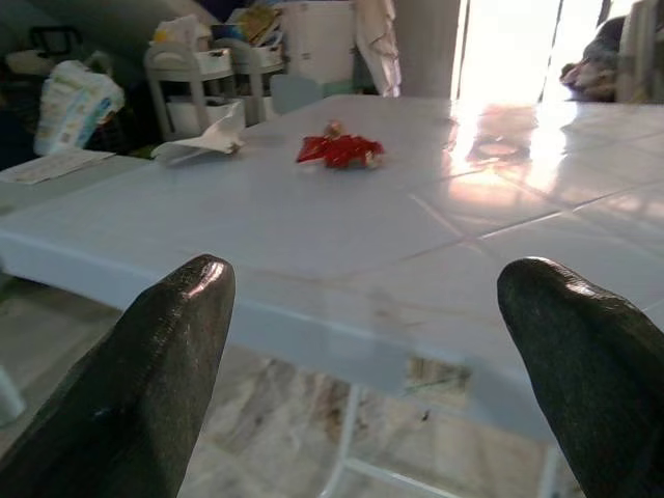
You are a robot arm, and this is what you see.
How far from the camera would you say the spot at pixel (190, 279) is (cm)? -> around 8.4 centimeters
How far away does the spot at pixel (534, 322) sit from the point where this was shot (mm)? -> around 87 millimeters
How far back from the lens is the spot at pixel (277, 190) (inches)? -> around 15.4 inches
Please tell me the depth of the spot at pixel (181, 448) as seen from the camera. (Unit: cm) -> around 7.0 centimeters
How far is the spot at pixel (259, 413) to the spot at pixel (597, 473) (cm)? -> around 106.9 centimeters
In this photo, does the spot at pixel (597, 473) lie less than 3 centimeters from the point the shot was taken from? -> no
